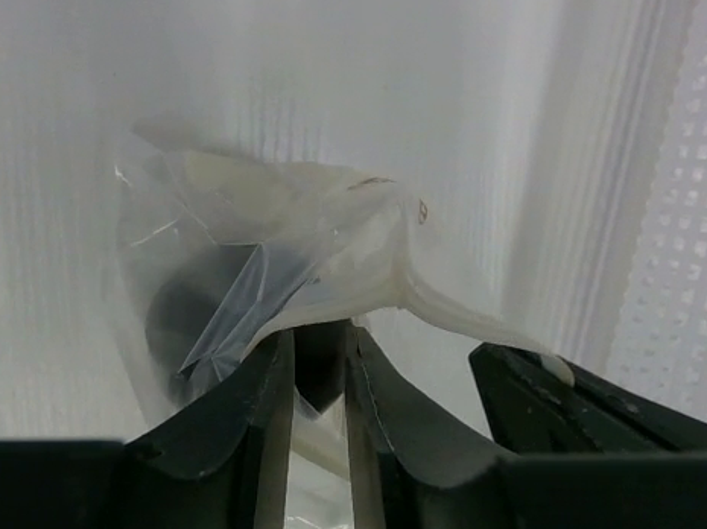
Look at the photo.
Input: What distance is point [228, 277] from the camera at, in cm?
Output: 21.3 centimetres.
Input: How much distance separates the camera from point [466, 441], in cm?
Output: 8.0 centimetres.
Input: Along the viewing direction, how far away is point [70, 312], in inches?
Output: 7.5 inches.
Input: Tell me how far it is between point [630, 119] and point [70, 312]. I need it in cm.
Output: 26.4 centimetres.
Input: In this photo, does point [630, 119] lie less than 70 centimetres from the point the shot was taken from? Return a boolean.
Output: True
